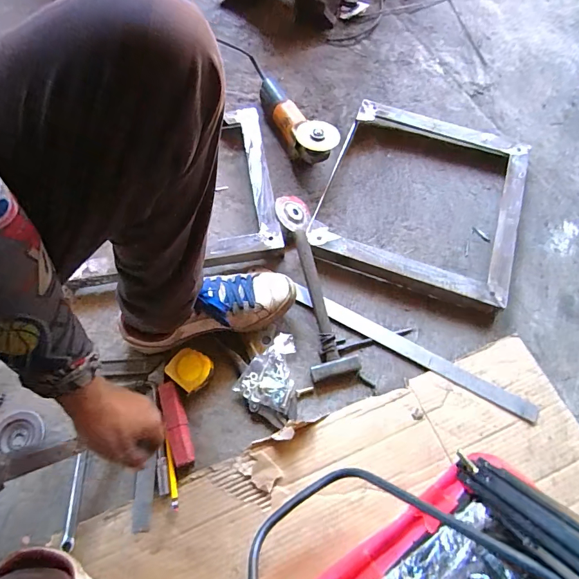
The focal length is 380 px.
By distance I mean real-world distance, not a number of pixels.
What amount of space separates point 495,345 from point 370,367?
0.726ft

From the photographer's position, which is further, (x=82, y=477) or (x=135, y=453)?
(x=82, y=477)

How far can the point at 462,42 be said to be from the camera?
3.353 ft

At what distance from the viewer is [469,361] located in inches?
25.26

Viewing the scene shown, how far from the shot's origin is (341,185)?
2.631 feet

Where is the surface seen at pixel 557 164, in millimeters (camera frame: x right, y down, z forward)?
(600, -280, 854)

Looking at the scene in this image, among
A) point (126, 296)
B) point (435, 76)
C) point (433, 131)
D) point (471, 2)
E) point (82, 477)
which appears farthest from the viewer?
point (471, 2)

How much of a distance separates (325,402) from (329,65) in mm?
824

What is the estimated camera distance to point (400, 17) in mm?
1066

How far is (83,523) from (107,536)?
0.123 ft

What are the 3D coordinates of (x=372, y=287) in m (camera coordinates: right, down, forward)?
(0.153, -0.003, 0.708)

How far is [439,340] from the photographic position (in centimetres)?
66.0

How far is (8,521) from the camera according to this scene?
1.760ft

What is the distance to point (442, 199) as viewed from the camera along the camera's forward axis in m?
0.787

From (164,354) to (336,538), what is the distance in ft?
1.239

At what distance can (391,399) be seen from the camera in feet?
2.017

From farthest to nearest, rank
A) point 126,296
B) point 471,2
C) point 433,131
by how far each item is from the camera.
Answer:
point 471,2
point 433,131
point 126,296

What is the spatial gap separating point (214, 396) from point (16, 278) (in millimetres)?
385

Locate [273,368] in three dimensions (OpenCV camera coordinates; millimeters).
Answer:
(-26, 126, 611)

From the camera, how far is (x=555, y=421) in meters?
0.604

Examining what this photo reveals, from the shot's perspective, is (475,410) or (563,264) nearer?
(475,410)

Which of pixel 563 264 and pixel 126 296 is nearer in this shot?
pixel 126 296

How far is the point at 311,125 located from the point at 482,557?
71.8cm
